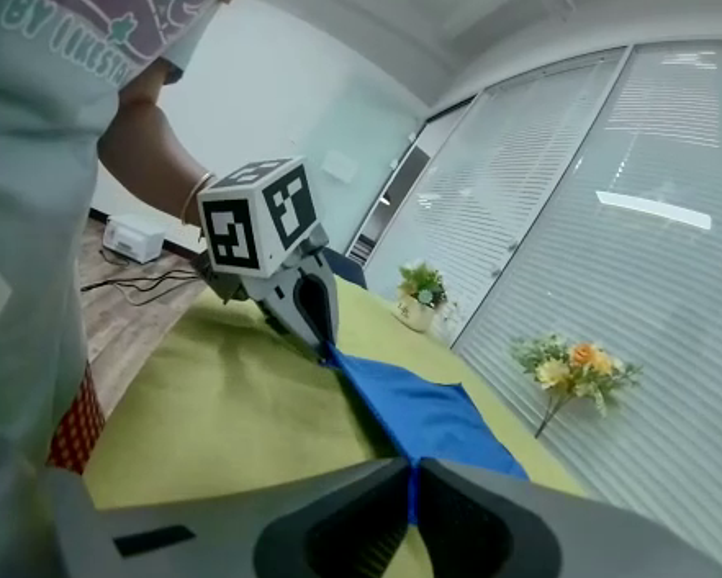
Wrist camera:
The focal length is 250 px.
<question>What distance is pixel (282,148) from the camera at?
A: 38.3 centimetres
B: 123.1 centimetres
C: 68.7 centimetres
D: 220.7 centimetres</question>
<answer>D</answer>
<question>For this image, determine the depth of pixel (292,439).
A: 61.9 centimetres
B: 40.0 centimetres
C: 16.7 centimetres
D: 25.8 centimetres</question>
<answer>C</answer>
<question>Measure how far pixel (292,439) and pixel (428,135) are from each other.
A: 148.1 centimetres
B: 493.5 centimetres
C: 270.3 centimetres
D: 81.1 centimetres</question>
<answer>C</answer>
